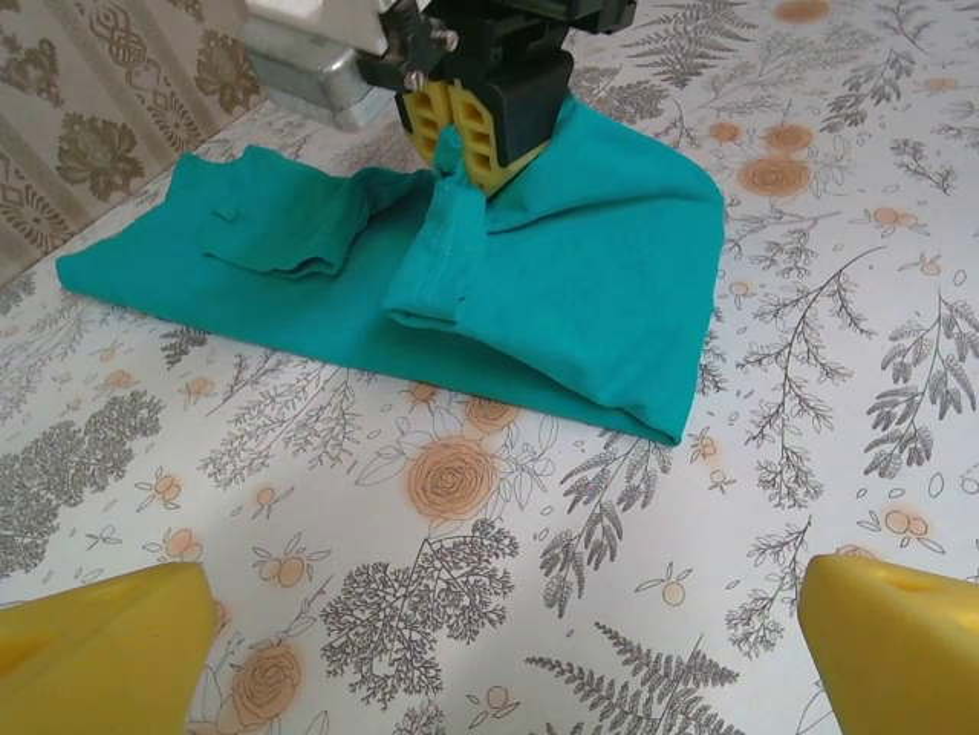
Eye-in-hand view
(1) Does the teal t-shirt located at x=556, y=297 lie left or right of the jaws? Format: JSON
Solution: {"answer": "right"}
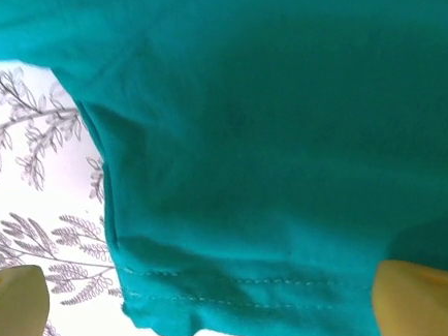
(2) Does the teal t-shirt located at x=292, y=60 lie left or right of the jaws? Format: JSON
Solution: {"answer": "right"}
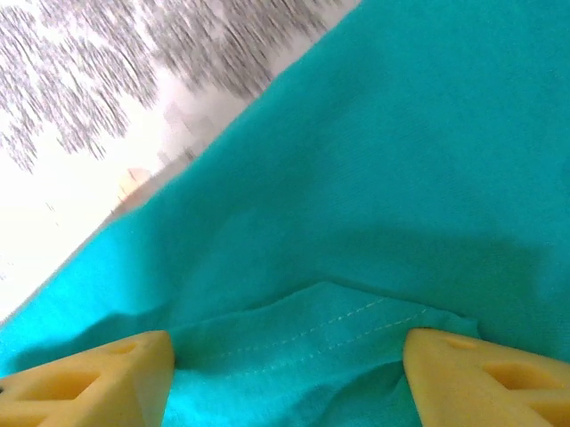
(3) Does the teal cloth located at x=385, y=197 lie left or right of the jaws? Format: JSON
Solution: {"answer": "right"}
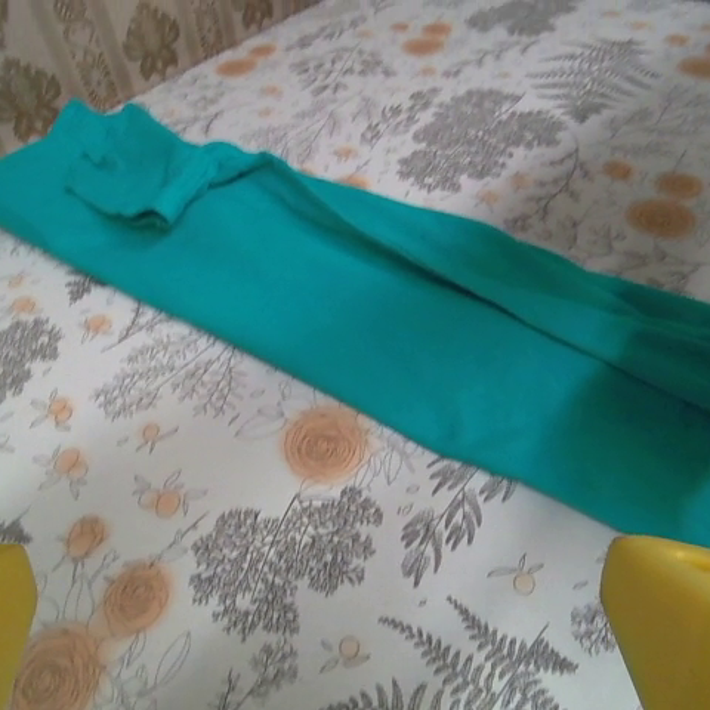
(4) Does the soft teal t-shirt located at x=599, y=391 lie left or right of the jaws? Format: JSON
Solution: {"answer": "right"}
